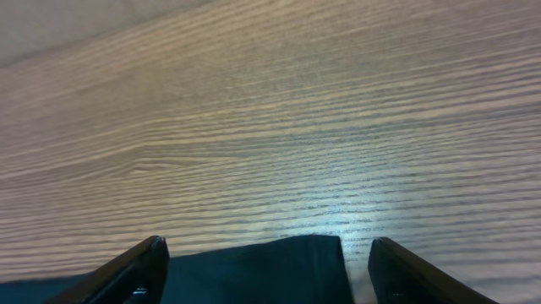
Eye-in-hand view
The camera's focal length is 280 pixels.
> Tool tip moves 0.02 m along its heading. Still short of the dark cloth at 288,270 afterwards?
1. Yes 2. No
1. Yes
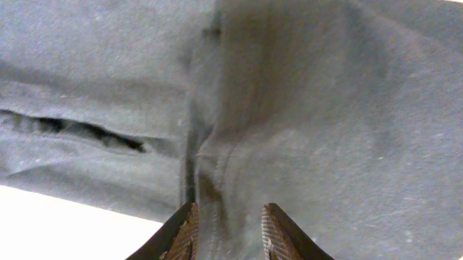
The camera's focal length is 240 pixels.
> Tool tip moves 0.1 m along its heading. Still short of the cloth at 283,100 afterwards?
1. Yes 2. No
2. No
